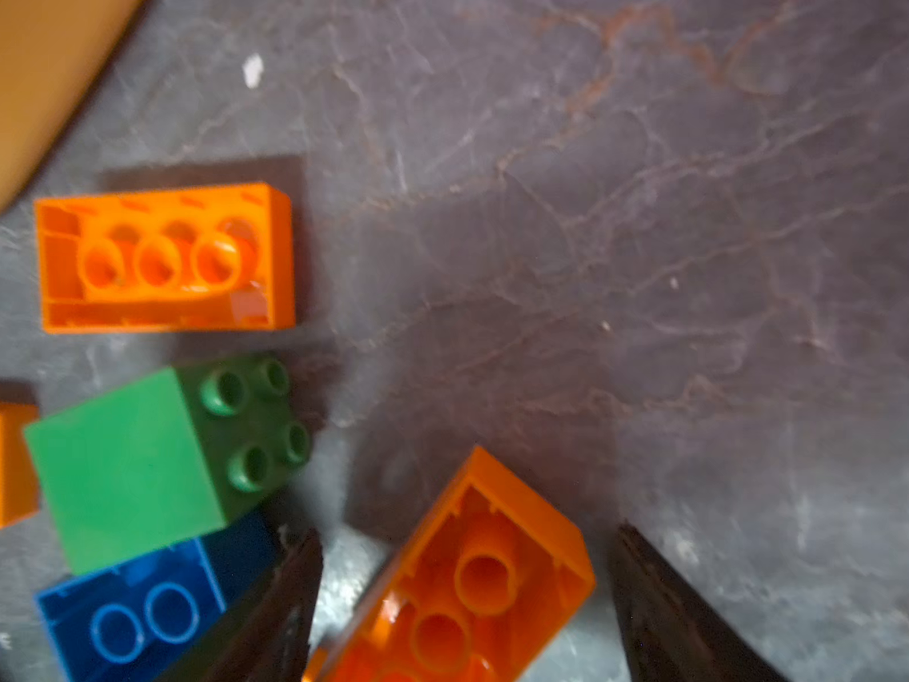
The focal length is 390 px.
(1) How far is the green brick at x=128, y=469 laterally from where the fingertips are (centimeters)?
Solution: Left 6.7 centimeters.
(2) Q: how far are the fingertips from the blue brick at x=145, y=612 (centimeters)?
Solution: About 7.5 centimeters.
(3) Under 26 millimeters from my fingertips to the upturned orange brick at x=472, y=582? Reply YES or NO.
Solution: YES.
